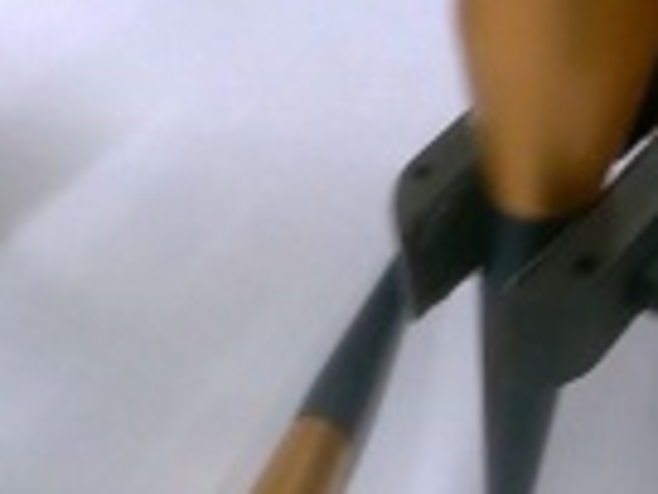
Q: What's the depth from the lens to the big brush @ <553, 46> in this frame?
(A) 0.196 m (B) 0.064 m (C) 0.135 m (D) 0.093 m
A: C
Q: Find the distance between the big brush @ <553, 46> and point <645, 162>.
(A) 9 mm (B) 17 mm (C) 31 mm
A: C
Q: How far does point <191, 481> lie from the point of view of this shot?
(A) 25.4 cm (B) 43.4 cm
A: A
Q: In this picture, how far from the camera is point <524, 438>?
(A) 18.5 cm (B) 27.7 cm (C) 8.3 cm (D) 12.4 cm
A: A
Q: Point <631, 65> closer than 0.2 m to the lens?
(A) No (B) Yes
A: B
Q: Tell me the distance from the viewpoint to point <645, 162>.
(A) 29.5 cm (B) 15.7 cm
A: B
